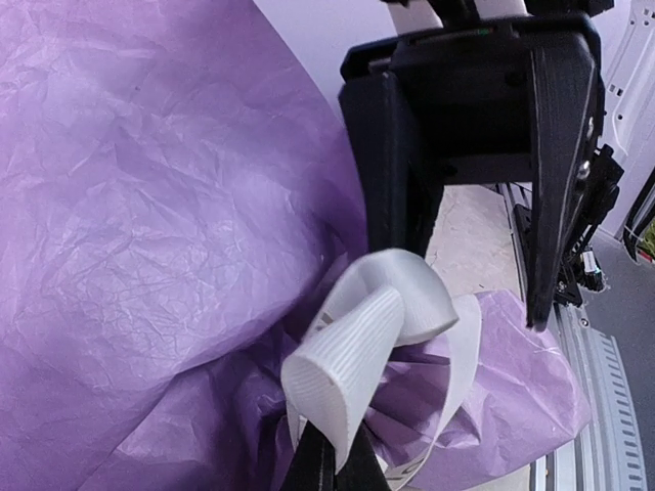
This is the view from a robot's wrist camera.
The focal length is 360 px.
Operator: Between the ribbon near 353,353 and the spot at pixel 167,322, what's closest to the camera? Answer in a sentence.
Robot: The ribbon near 353,353 is in front.
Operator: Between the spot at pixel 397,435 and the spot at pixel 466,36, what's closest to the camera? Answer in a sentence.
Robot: The spot at pixel 466,36 is in front.
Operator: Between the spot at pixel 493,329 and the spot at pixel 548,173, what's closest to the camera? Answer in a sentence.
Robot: The spot at pixel 548,173 is in front.
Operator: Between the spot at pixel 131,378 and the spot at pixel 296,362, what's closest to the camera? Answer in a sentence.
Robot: The spot at pixel 296,362 is in front.
